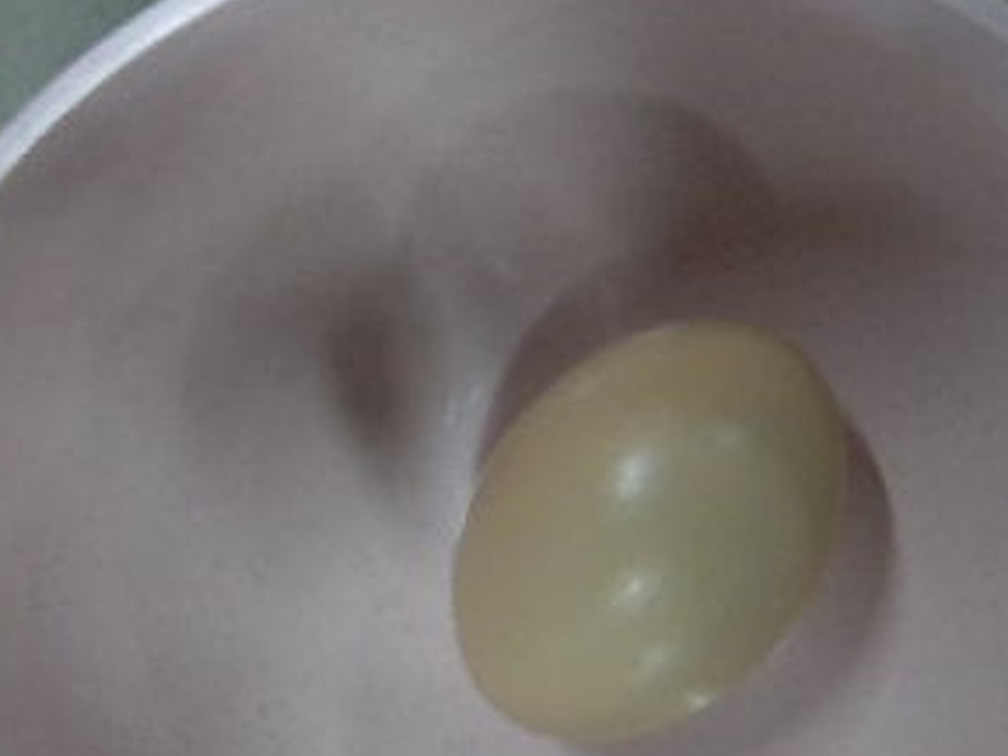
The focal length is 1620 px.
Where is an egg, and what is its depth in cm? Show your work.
Position in the image: (652, 530)
Edges: (483, 693), (810, 367)
Size in the image = sqrt((810 - 483)^2 + (693 - 367)^2) = 462 px
True size: about 5.6 cm
Depth = focal length * true size / size in the image = 1620 * 5.6 / 462 = 19.6 cm
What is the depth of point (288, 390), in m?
0.21
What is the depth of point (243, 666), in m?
0.22
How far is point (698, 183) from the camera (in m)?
0.21
